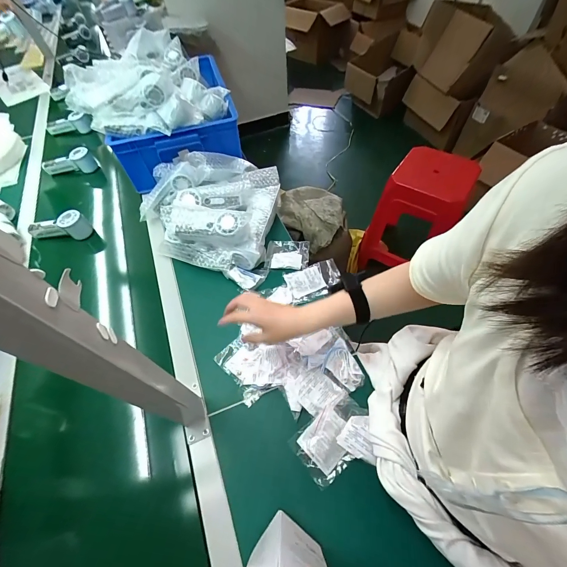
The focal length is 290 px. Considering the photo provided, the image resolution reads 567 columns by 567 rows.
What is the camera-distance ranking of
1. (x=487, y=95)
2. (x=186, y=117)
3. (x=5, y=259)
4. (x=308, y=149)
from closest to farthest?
(x=5, y=259) → (x=186, y=117) → (x=487, y=95) → (x=308, y=149)

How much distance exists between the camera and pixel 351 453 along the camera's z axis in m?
0.46

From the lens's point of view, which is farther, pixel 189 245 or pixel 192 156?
pixel 192 156

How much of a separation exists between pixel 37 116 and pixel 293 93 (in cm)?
184.4

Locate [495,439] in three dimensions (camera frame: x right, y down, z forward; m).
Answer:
(0.157, 0.115, 0.215)

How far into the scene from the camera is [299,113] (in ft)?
8.13

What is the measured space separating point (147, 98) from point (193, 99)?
109 mm

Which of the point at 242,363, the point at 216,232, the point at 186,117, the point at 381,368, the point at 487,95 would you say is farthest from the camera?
the point at 487,95

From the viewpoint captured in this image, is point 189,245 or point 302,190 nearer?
point 189,245

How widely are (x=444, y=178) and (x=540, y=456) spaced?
112.5 centimetres

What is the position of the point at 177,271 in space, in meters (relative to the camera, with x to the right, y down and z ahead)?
(-0.251, -0.028, 0.691)

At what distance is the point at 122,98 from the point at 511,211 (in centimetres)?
87.4

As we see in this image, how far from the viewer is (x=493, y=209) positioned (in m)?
0.21

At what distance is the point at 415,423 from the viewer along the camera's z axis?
394 mm

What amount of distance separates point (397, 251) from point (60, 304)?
1.56 meters

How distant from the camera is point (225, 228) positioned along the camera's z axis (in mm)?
621

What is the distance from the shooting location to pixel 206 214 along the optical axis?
0.63 m

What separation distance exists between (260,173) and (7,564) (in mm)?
882

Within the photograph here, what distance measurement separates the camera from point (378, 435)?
16.61 inches

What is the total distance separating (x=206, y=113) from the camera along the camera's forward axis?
78.0 cm

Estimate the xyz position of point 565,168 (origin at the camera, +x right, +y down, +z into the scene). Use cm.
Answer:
(17.2, -7.0, 17.7)

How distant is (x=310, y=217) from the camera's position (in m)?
1.09

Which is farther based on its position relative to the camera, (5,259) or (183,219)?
(183,219)
